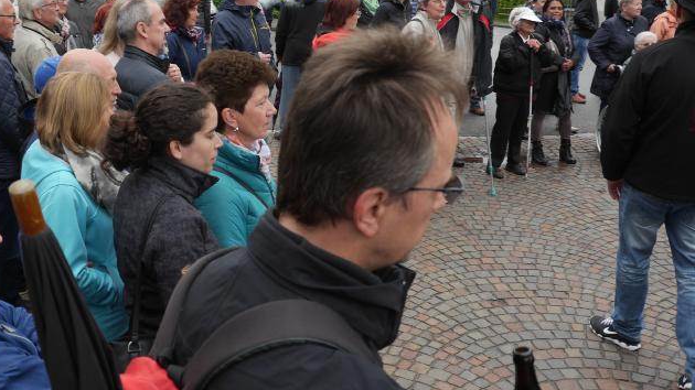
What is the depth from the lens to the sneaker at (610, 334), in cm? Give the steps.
Edges: (591, 317), (635, 351)
Real size across the line of sight: about 30.6 cm
Size in pixels = sqrt((635 - 591)^2 + (351 - 317)^2) = 56 px
Focal length: about 710 px
Depth = focal length * real size / size in pixels = 710 * 30.6 / 56 = 388.0 cm
